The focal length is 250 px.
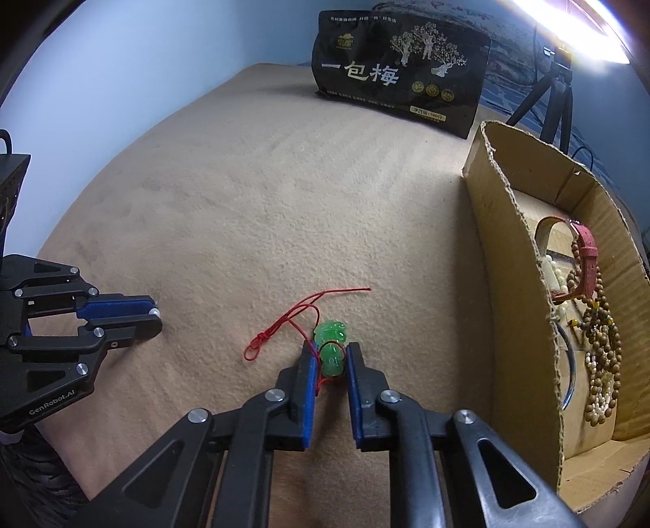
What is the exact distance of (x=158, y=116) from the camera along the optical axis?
321 mm

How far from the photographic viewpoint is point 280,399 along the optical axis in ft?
0.251

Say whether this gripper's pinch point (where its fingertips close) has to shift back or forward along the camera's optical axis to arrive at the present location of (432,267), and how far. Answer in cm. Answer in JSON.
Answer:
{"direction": "forward", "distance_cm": 2.0}

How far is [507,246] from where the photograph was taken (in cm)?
10.4

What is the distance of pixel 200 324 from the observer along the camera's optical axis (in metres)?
0.139

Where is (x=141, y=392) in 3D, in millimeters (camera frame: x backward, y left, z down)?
(-118, 121, 72)

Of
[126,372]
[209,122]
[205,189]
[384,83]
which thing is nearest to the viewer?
[126,372]

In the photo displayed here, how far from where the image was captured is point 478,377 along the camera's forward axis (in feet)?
0.373

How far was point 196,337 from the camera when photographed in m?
0.135

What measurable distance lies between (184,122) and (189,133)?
0.229ft

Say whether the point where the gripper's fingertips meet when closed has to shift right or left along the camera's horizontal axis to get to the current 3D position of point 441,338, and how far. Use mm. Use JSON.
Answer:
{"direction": "right", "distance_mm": 63}

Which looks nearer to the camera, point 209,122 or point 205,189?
point 205,189

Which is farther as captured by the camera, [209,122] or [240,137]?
[209,122]

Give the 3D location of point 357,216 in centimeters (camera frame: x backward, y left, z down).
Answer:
(-17.2, -2.1, -4.7)

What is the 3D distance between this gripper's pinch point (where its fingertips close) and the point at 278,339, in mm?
28

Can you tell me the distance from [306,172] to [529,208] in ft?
0.695

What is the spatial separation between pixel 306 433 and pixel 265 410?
0.015 meters

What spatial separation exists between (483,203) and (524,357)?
10.8 centimetres

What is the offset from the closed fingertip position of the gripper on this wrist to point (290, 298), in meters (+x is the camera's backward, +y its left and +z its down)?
(-0.014, 0.022, -0.027)

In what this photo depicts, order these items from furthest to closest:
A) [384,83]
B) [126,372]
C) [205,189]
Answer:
1. [384,83]
2. [205,189]
3. [126,372]

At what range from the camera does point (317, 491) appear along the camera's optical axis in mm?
92

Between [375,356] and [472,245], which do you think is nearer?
[375,356]

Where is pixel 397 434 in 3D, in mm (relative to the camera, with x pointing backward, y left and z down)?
(-63, -21, 45)

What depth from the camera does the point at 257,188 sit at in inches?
7.63

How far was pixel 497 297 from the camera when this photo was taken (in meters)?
0.121

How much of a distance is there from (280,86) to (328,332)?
440 mm

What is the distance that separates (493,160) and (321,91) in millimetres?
307
